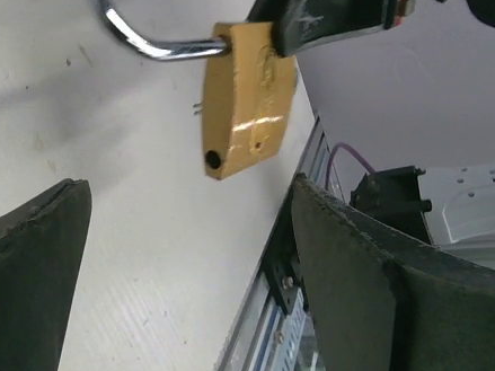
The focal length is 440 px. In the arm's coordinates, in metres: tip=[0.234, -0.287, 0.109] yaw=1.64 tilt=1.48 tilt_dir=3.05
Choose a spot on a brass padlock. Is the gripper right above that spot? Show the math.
Brass padlock: at (249, 82)
Where the gripper would land: (9, 228)
Gap right in the picture ≈ 0.023 m
Gap up in the picture ≈ 0.052 m
Picture right, in the arm's axes = (cos(yaw), sin(yaw)) = (cos(1.64), sin(1.64)) = (-0.069, 0.998)
Picture up, in the arm's axes = (-sin(yaw), cos(yaw)) = (-0.998, -0.069)
Move = gap right × picture right + gap up × picture up = 0.023 × (-0.069, 0.998) + 0.052 × (-0.998, -0.069) = (-0.053, 0.019) m
New position = tip + move = (0.234, -0.287) + (-0.053, 0.019) = (0.181, -0.268) m
Distance to move = √((-0.053)² + 0.019²) = 0.056 m
Lined up (within 0.02 m)? 0.056 ≥ 0.02, so no
